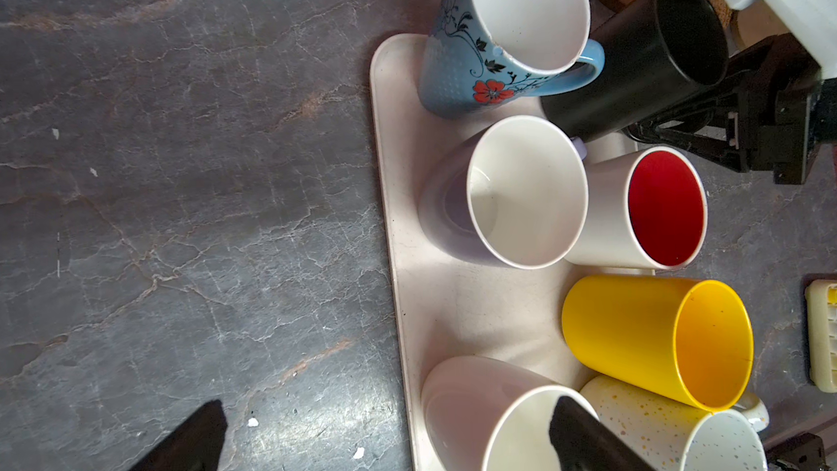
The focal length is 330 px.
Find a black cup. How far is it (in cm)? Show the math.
Pixel: (616, 102)
Edge pixels: (602, 24), (664, 107)
Size in the image = sqrt((664 - 602)**2 + (107 - 24)**2) = 104 px
Physical size ~ 7.4 cm
Distance from the camera = focal length * physical size / size in the image = 330 * 7.4 / 104 = 23.5 cm
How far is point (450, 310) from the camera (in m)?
0.271
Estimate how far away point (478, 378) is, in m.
0.209
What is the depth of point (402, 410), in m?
0.257
